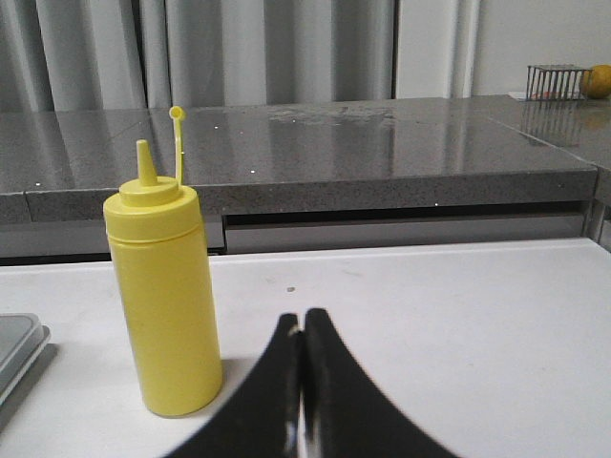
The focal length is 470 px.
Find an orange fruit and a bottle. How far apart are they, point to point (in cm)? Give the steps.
Orange fruit: pixel (600, 82), depth ≈ 100.0 cm
Bottle: pixel (164, 297), depth ≈ 31.2 cm
Gap in the image plane ≈ 79.4 cm
Depth gap = 100.0 - 31.2 = 68.8 cm
Straight-line distance = sqrt(gap in the image plane^2 + depth gap^2) = sqrt(79.4^2 + 68.8^2) = 105.1 cm
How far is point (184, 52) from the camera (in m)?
1.092
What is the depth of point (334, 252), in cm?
59.9
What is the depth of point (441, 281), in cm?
52.3
